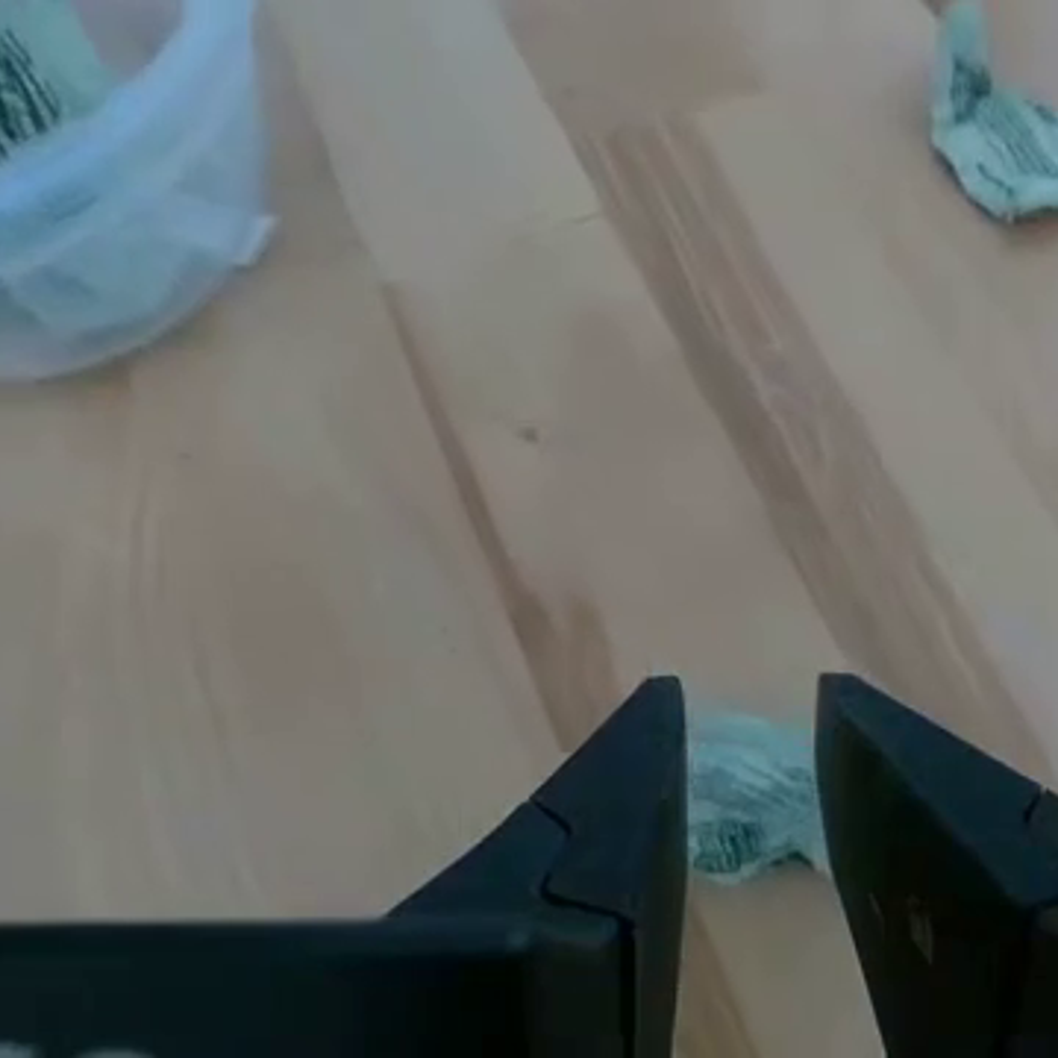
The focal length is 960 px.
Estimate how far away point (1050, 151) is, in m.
0.191
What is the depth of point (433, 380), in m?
0.170
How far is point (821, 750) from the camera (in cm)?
10.3
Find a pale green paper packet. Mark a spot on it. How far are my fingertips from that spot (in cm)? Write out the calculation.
Where the fingertips would meet: pixel (743, 705), depth ~ 11.0 cm
Pale green paper packet: pixel (1015, 148), depth ~ 19.3 cm
Forward = object depth - fingertip depth = 19.3 - 11.0 = 8.3 cm
Right of the fingertips ~ 6.3 cm
Down from the fingertips ~ -9.9 cm
Total distance = sqrt(forward**2 + right**2 + down**2) = sqrt(8.3**2 + 6.3**2 + (-9.9)**2) = 14.4 cm
